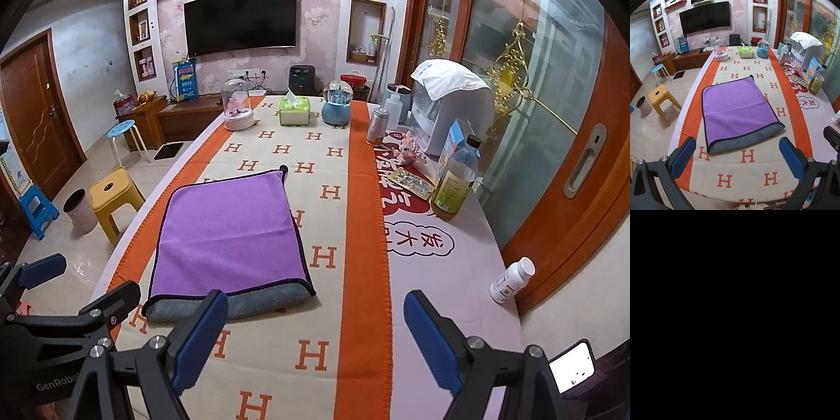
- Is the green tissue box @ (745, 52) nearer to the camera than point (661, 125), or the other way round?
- the green tissue box @ (745, 52)
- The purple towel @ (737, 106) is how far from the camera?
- approximately 42.4cm
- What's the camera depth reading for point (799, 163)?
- approximately 5.9cm
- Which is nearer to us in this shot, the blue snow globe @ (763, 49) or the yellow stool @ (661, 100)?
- the blue snow globe
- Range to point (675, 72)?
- approximately 206.7cm
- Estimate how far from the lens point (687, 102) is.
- approximately 46.0cm
